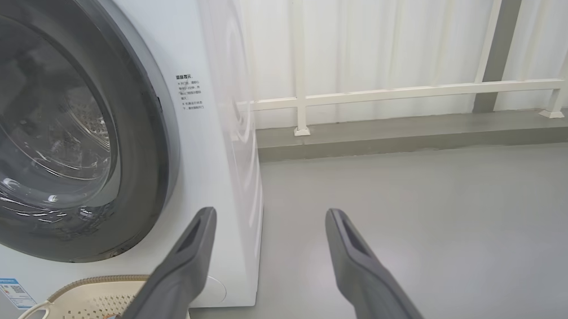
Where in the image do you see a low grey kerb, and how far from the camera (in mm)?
(409, 129), 1322 mm

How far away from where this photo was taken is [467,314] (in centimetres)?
55.6

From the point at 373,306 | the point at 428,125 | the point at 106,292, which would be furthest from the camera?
the point at 428,125

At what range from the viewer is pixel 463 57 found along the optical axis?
1295 millimetres

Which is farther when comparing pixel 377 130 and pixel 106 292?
pixel 377 130

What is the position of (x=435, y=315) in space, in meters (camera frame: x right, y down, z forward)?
(0.313, 0.321, 0.557)

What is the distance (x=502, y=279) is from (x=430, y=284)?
0.538 feet

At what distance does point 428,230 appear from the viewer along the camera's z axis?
31.45 inches

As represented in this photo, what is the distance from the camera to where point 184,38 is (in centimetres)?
35.4

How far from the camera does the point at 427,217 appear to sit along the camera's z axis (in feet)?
2.792

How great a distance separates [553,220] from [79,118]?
1173 mm

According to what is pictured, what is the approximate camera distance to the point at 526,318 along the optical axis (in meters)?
0.540

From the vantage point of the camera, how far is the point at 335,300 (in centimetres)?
60.0

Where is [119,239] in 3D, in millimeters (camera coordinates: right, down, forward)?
(-270, 129, 422)

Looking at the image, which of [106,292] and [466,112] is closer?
[106,292]

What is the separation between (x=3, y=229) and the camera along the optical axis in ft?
1.406

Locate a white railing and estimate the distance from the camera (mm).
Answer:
(409, 88), 1339 mm

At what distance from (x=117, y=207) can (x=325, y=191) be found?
2.427 ft

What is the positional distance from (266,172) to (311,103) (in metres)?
0.392
